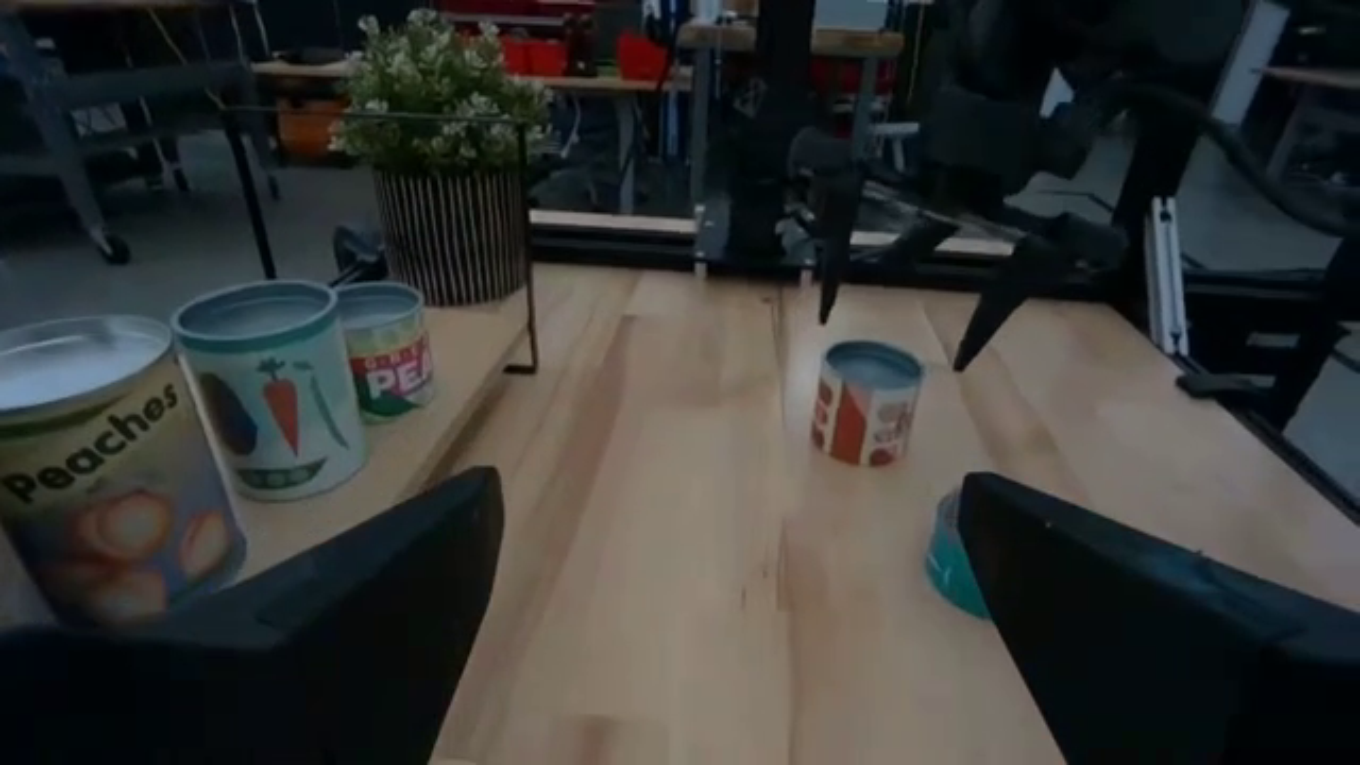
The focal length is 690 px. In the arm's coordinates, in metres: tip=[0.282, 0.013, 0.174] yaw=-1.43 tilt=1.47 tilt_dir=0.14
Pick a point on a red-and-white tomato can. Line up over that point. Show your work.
Red-and-white tomato can: at (872, 381)
Spot straight below the gripper: below the image
Offset right in the image ≈ 0.110 m
Offset up in the image ≈ 0.298 m
Image right, in the arm's axes = (cos(yaw), sin(yaw)) = (cos(-1.43), sin(-1.43)) = (0.140, -0.990)
Image up, in the arm's axes = (-sin(yaw), cos(yaw)) = (0.990, 0.140)
Move = offset right × image right + offset up × image up = 0.110 × (0.140, -0.990) + 0.298 × (0.990, 0.140) = (0.310, -0.067) m
Target = tip + move = (0.282, 0.013) + (0.310, -0.067) = (0.592, -0.054) m
Distance to move = √(0.310² + (-0.067)²) = 0.317 m
Already lined up (within 0.02 m)? 0.317 ≥ 0.02, so no
